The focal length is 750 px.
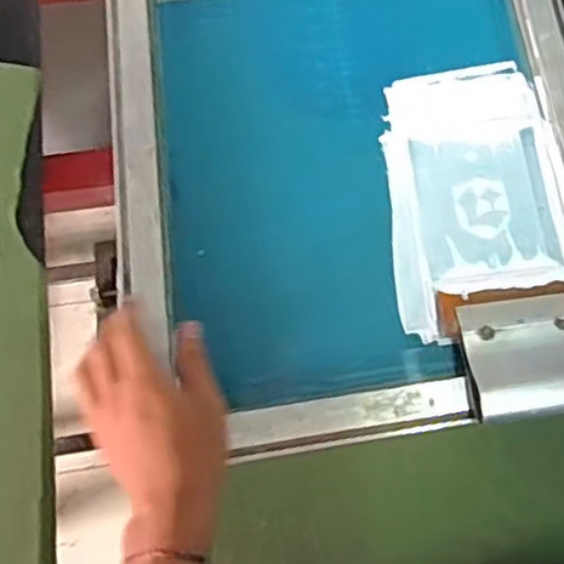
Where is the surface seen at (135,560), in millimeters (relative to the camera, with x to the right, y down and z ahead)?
(-85, 164, 486)

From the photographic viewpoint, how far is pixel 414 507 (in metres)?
0.588

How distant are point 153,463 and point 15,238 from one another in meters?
0.261

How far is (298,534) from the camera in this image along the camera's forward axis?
1.943ft

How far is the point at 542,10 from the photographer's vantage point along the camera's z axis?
0.662 meters

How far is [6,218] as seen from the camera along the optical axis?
66.0cm

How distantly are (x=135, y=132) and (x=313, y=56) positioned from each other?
0.597 feet

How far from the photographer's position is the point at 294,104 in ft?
2.256

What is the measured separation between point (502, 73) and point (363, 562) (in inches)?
17.21

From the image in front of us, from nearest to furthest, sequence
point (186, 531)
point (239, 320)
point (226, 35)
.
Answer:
point (186, 531)
point (239, 320)
point (226, 35)

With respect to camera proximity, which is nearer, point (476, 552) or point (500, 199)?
point (476, 552)

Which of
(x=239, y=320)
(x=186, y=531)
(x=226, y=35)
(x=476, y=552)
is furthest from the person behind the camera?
(x=226, y=35)

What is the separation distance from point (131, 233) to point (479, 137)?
315 millimetres

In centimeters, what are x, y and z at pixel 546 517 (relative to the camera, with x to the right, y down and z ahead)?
(19.7, 17.4, 56.4)

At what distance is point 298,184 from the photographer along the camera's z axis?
67.1 cm

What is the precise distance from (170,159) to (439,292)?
0.262 metres

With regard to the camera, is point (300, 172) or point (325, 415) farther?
point (300, 172)

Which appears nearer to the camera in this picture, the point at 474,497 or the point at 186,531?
the point at 186,531

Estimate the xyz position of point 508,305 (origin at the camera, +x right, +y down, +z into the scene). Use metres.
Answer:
(0.184, 0.019, 0.598)

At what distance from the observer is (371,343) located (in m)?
0.626

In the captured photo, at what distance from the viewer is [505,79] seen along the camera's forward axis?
0.668 meters

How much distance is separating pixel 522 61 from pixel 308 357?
34.7cm

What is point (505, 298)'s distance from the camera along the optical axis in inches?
23.86
